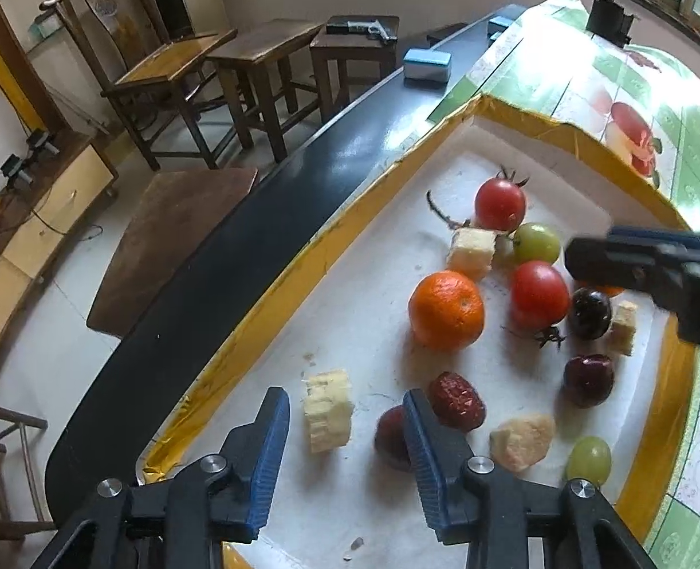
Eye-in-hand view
Prompt: How far is the spot at [243, 212] from me, looking through this camera?
1: 0.143 m 2: 0.217 m
Response: 2

Prompt: From the camera, how far is the spot at [604, 120]?
1: 0.468 m 2: 0.054 m 3: 0.111 m 4: 0.228 m
Response: 4

Prompt: What is the distance between the camera and the spot at [459, 476]?
1: 0.159 m 2: 0.073 m
Response: 2

Prompt: Distance of the spot at [379, 203] from the lens?
1: 0.326 m 2: 0.175 m
Response: 2

Prompt: What is the distance between the camera and the spot at [283, 30]?
1: 1.026 m 2: 1.725 m 3: 4.882 m 4: 2.902 m
Response: 1

Prompt: Has the spot at [138, 425] got more than 0.3 m of space between it and the camera?
1: Yes 2: No
Response: 2

Prompt: how far away is the spot at [337, 341] from the camera in this shot
1: 0.080 m 2: 0.349 m 3: 0.168 m
Response: 3

Prompt: Can you estimate how far the spot at [243, 212] is from the spot at [283, 30]?
1: 0.658 m 2: 0.194 m 3: 0.358 m 4: 1.210 m
Response: 4

